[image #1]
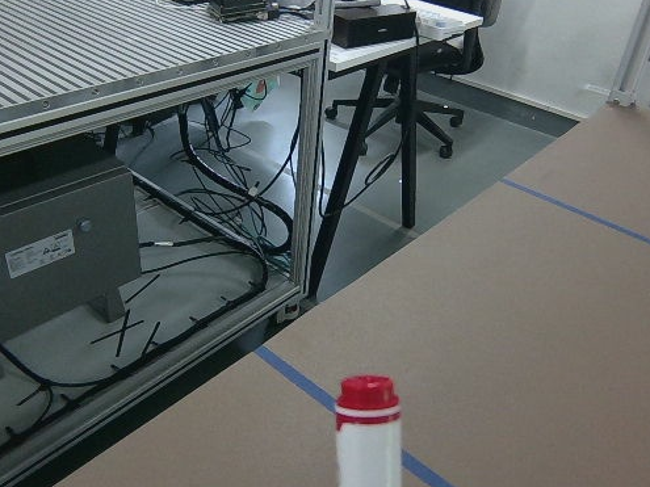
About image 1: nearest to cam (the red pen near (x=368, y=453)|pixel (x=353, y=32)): red pen near (x=368, y=453)
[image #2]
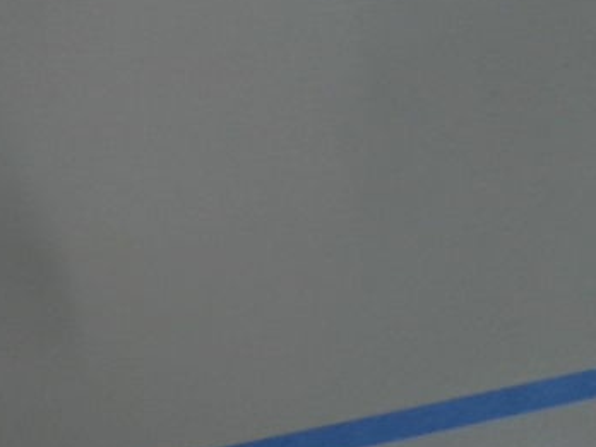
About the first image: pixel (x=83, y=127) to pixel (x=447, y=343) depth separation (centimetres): 45.2
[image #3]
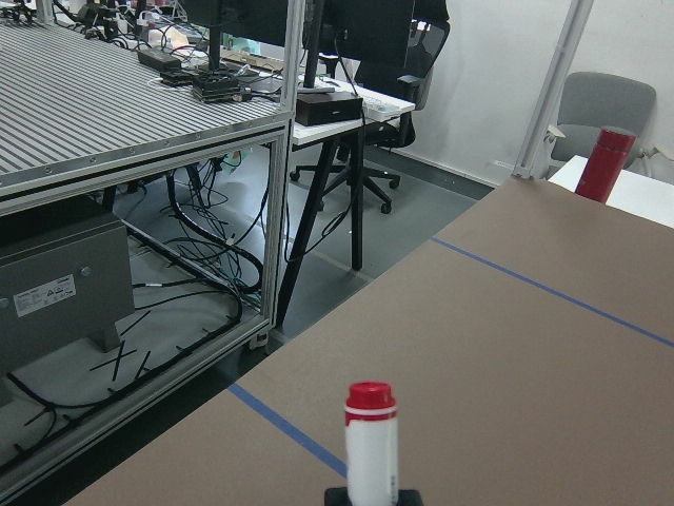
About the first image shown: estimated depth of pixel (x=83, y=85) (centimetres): 92.0
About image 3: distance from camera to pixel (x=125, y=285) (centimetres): 134.5
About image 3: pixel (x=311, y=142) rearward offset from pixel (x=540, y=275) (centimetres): 75.6
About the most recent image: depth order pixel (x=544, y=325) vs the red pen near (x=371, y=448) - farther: pixel (x=544, y=325)
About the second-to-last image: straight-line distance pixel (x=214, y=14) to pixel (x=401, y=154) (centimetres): 8.1
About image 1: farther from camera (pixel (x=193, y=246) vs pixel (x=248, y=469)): pixel (x=193, y=246)
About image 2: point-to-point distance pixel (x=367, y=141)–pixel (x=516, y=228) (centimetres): 6.2
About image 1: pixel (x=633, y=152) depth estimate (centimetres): 82.0
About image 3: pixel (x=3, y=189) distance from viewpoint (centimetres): 77.2
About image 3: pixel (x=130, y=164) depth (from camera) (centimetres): 96.3
